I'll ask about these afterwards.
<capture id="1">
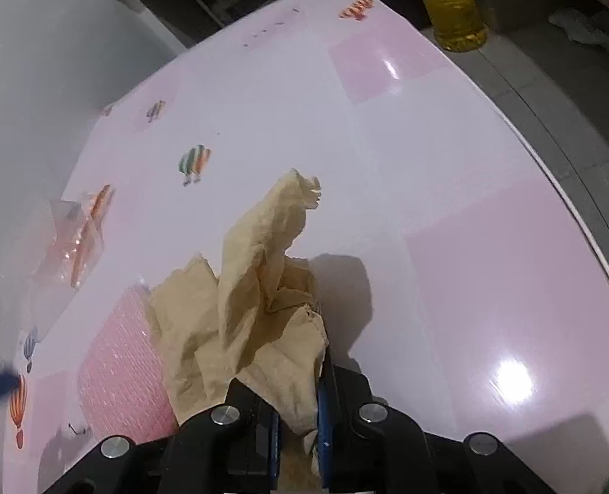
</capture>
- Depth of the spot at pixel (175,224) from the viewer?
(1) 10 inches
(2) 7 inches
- (1) 10 inches
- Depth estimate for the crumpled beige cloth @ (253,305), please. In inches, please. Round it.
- 4 inches.
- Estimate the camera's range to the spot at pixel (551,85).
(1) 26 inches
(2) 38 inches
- (1) 26 inches
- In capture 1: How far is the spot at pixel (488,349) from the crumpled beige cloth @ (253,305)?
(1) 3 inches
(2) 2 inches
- (1) 3 inches
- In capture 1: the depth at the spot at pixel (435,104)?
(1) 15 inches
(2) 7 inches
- (2) 7 inches
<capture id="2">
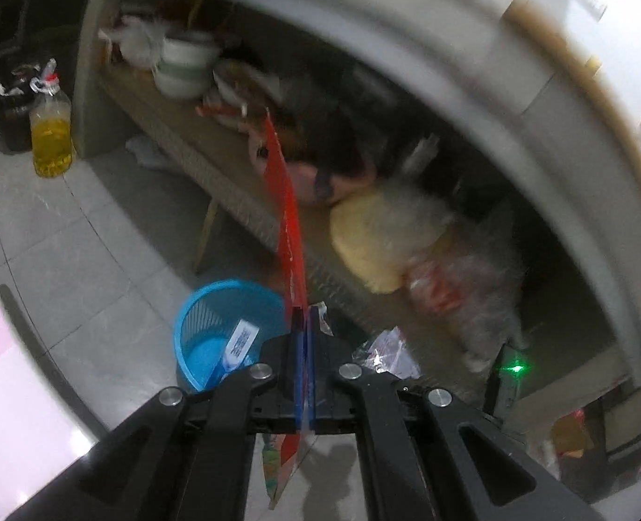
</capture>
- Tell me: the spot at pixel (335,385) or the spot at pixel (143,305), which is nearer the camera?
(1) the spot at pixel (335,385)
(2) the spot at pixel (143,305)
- (1) the spot at pixel (335,385)
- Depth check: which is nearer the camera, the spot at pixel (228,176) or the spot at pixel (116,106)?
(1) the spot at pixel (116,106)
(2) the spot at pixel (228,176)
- (2) the spot at pixel (228,176)
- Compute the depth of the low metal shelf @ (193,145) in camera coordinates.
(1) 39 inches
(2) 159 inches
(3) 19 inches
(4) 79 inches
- (3) 19 inches
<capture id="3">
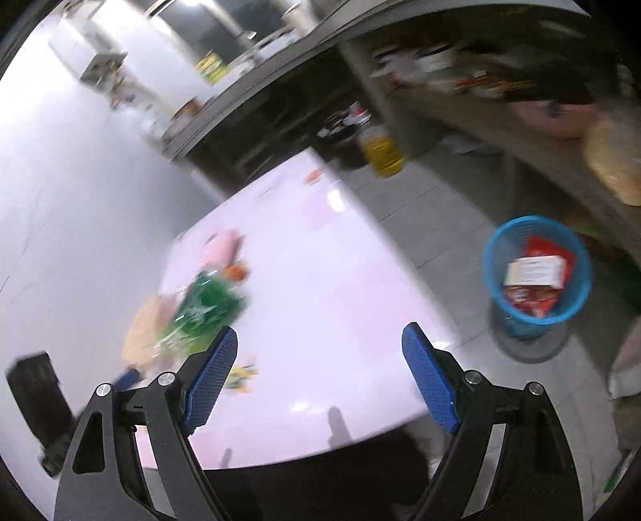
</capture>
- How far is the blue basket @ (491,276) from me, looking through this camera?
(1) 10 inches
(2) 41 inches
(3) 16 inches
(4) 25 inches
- (3) 16 inches
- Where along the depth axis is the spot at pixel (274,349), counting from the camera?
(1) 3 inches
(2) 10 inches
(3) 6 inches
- (2) 10 inches
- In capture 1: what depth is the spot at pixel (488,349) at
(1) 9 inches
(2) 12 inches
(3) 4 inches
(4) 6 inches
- (3) 4 inches
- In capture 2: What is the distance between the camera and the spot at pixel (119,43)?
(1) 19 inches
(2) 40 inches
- (1) 19 inches
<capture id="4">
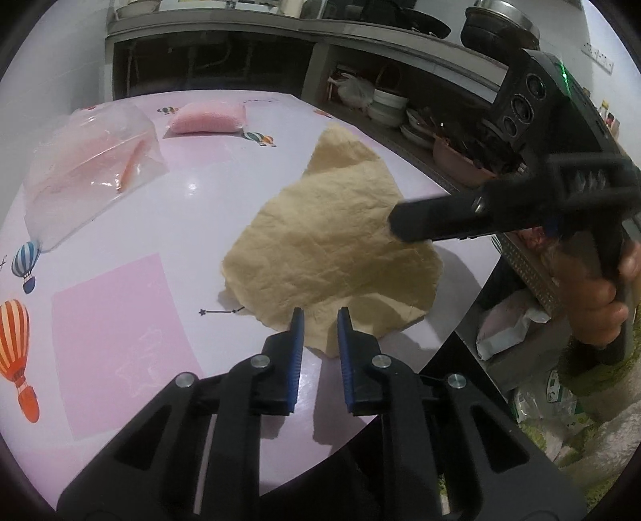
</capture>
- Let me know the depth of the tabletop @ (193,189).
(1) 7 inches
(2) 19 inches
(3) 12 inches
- (1) 7 inches
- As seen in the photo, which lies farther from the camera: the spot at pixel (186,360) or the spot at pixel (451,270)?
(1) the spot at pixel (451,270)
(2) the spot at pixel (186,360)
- (1) the spot at pixel (451,270)
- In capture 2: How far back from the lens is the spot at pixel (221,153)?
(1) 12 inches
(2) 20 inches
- (2) 20 inches
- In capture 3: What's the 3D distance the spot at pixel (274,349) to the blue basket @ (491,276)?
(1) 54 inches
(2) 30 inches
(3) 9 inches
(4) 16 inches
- (4) 16 inches
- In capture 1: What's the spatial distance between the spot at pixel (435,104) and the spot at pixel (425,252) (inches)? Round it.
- 4 inches.
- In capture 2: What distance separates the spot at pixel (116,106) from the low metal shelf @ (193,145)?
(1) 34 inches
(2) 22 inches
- (2) 22 inches
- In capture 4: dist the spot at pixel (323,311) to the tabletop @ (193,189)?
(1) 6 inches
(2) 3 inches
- (1) 6 inches
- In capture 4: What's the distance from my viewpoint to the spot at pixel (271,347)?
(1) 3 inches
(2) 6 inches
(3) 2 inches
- (1) 3 inches
